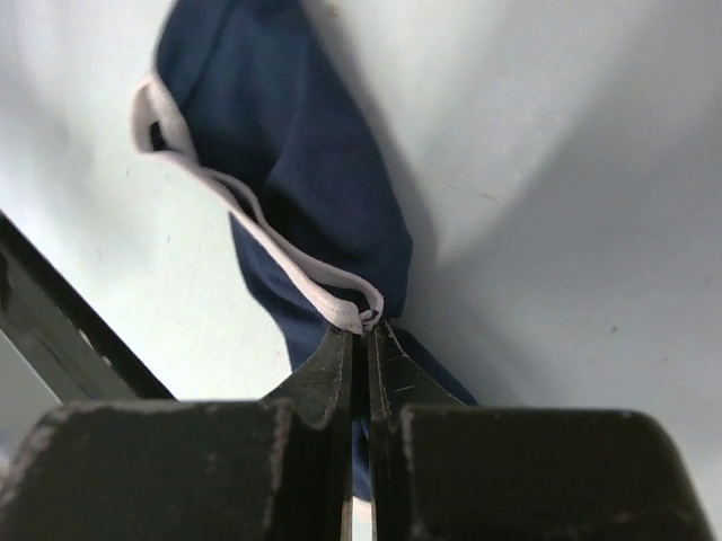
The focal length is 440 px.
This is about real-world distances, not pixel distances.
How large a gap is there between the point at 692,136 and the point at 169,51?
0.171 meters

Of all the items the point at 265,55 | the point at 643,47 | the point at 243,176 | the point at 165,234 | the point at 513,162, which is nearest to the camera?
the point at 643,47

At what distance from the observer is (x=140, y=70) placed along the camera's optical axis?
0.645 ft

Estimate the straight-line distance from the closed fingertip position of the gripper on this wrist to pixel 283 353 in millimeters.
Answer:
75

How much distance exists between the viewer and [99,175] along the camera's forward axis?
245mm

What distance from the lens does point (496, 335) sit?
0.146m

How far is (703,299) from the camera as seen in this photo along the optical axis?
11.1 cm

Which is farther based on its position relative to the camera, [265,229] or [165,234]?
[165,234]

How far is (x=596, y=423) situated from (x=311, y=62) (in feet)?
0.444

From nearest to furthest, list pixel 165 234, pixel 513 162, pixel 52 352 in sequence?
pixel 513 162 < pixel 165 234 < pixel 52 352

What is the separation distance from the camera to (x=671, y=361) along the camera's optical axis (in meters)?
0.120

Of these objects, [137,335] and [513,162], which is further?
[137,335]

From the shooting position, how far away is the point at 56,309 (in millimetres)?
344

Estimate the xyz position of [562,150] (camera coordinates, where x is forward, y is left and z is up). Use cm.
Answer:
(11.7, -5.2, 3.3)

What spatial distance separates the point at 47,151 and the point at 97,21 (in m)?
0.107

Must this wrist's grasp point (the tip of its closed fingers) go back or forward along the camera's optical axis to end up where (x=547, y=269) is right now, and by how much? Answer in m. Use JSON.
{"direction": "back", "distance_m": 0.020}

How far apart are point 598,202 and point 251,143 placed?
11.8cm

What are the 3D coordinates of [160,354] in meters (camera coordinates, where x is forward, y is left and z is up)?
(0.280, 0.131, -0.052)

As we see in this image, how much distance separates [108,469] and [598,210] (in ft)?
0.398

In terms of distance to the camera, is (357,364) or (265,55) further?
(265,55)

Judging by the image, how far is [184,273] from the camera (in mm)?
232

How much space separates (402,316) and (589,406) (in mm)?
68

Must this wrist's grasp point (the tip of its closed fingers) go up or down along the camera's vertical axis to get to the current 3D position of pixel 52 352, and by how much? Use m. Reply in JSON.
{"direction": "down", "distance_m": 0.052}

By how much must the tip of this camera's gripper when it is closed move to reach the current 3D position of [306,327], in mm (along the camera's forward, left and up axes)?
(22, 22, -4)

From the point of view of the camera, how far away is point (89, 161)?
247 mm

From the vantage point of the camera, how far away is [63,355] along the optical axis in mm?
367

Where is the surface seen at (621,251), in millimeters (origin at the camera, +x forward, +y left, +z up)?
(117, -68, 6)
